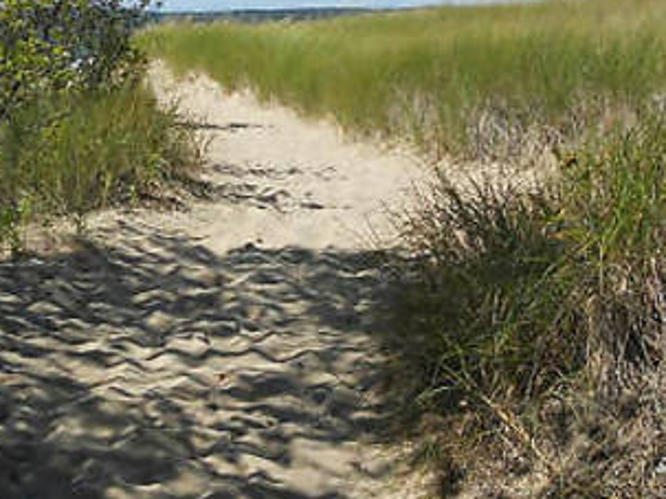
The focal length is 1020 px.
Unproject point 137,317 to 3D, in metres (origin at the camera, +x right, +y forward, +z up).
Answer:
(-1.08, 5.59, -0.38)

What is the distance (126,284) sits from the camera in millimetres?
6060

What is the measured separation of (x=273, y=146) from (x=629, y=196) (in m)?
7.95

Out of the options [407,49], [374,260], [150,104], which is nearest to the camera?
[374,260]

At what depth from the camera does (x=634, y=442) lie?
3.69 m

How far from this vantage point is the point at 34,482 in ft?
12.9

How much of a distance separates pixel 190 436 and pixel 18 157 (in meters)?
3.59

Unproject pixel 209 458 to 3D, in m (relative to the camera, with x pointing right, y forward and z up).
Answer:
(-0.50, 4.19, -0.83)

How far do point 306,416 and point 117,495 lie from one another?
1002 millimetres

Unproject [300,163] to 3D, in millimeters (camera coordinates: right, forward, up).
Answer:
(-350, 10565, 891)

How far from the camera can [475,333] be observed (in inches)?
169

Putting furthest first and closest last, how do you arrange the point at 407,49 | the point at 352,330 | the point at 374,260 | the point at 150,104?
the point at 407,49, the point at 150,104, the point at 374,260, the point at 352,330

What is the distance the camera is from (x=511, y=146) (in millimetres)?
8917

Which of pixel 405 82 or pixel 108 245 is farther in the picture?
pixel 405 82

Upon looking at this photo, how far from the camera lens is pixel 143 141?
835 centimetres

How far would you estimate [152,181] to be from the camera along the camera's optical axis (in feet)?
26.6

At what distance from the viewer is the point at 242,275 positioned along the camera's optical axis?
21.0 feet

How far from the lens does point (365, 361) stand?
5064mm

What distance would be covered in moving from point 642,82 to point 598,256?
508cm

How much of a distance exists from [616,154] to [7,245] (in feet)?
11.9

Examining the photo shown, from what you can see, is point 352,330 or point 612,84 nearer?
point 352,330

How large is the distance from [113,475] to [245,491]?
517mm
